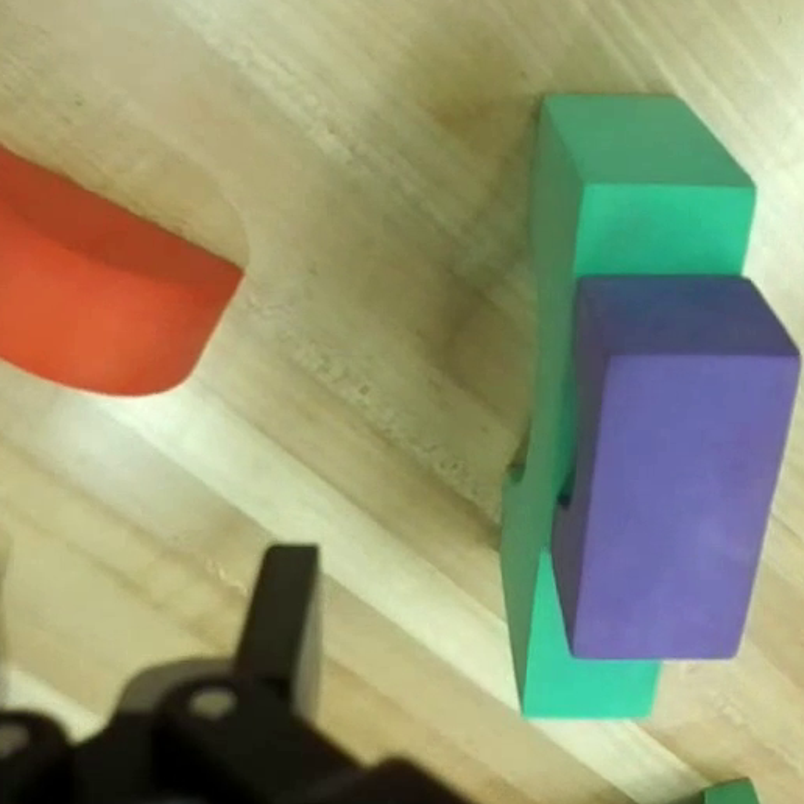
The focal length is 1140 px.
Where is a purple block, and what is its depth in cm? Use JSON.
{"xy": [686, 360], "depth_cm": 21.3}
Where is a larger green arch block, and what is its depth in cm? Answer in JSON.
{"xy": [638, 181], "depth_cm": 23.7}
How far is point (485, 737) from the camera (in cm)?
42.4
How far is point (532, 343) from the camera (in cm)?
33.9
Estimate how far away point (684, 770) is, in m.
0.44
